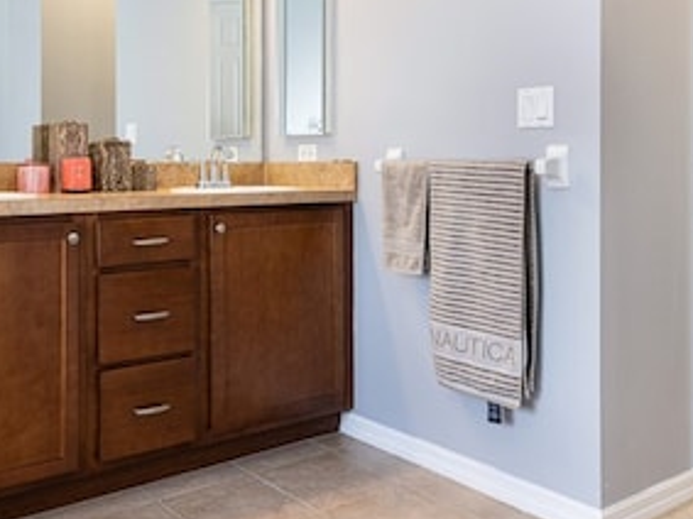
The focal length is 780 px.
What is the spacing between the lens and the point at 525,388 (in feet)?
7.24

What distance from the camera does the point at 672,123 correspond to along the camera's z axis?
2.27 meters

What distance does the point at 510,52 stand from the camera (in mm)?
2218

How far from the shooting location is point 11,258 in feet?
6.37

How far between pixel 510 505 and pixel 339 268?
0.92 metres

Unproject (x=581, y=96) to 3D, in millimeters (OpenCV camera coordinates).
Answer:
(602, -429, 2067)

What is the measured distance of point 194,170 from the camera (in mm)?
2905

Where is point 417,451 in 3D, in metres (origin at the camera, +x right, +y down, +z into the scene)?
(0.22, 0.61, 2.62)

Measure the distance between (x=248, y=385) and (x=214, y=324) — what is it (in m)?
0.25

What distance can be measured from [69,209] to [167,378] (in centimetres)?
61

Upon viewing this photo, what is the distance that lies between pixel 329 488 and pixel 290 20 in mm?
1682

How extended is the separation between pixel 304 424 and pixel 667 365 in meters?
1.18

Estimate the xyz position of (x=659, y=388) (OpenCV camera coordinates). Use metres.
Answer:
(0.85, 0.34, 2.29)

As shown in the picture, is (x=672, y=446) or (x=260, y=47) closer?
(x=672, y=446)

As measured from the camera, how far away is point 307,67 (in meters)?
2.87

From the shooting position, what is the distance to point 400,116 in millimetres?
2567

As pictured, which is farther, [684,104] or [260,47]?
[260,47]

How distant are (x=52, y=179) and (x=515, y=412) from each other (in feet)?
5.23

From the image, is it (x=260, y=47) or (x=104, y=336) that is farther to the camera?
(x=260, y=47)

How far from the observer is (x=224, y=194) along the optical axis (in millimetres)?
2406

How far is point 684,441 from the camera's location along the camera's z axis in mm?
2395
